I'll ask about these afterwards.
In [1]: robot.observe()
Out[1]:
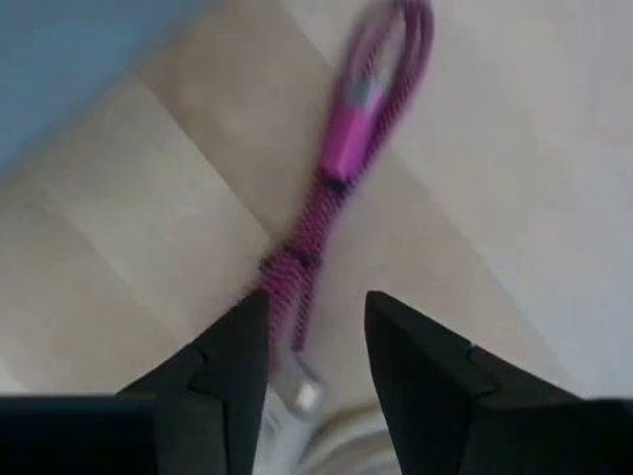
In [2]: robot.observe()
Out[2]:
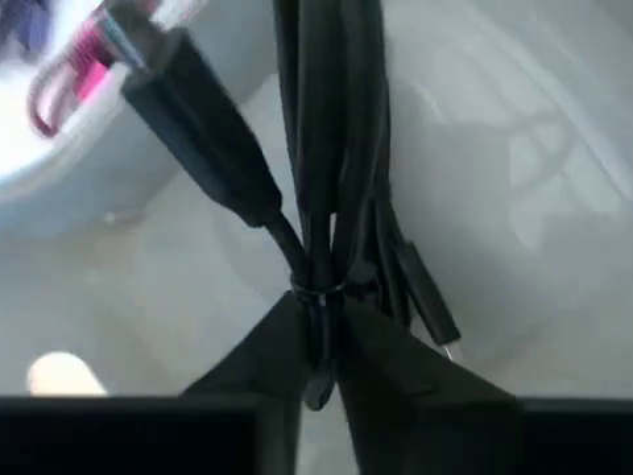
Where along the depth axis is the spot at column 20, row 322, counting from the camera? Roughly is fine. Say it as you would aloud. Twelve centimetres.
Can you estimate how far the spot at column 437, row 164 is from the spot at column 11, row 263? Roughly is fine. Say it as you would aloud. Fourteen centimetres.
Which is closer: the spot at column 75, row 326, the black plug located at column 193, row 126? The black plug located at column 193, row 126.
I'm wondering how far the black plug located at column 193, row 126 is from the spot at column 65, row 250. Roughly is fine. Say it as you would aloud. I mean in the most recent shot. Ten centimetres.
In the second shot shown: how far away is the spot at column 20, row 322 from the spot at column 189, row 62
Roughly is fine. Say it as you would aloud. Ten centimetres.
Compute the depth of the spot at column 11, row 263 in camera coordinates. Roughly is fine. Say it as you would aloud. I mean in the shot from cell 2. Thirteen centimetres.
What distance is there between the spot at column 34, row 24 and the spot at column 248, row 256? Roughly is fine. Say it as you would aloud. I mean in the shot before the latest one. Nine centimetres.
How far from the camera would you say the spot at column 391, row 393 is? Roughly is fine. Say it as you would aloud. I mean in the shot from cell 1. Nine centimetres.
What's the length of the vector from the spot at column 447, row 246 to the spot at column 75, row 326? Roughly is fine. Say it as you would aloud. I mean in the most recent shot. Thirteen centimetres.
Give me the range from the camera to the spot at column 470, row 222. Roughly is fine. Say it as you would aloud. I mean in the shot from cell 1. Fourteen centimetres.
